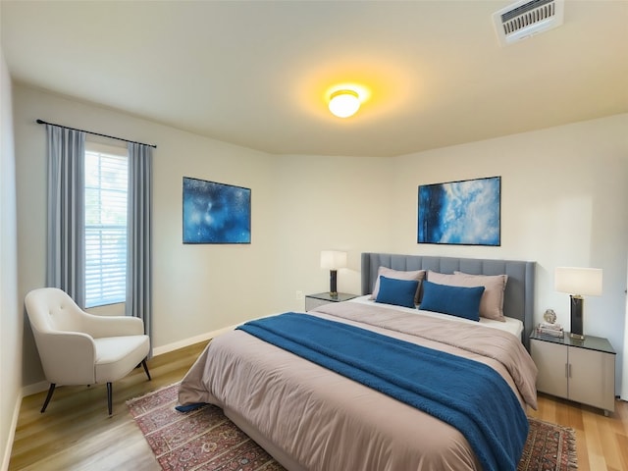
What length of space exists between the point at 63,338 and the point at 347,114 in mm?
2765

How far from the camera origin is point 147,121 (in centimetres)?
328

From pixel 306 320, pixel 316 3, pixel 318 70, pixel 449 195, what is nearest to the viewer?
pixel 316 3

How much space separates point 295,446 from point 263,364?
515 mm

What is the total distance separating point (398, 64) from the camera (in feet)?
6.67

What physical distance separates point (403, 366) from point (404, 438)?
1.72ft

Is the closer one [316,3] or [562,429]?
[316,3]

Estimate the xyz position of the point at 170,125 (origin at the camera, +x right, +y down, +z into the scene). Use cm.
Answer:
(-164, -126, 339)

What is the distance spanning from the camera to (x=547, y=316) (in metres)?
2.95

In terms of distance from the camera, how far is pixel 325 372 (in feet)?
5.81

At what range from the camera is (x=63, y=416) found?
2.24 meters

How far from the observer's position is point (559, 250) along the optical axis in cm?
301

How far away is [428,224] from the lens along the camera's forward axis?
3.93m

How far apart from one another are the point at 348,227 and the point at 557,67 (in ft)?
9.41

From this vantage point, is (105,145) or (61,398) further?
(105,145)

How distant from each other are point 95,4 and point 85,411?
9.06 feet

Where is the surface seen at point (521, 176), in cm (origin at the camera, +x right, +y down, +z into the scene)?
(227, -65, 325)

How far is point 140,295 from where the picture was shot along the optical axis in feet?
10.3

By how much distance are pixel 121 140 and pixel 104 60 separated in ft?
3.78

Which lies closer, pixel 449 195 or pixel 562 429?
pixel 562 429

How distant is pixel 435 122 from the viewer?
3.03 meters

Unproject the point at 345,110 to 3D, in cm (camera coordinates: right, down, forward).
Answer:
(26, -101, 241)

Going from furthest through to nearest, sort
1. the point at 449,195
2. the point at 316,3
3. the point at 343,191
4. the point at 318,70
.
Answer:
the point at 343,191 > the point at 449,195 > the point at 318,70 > the point at 316,3
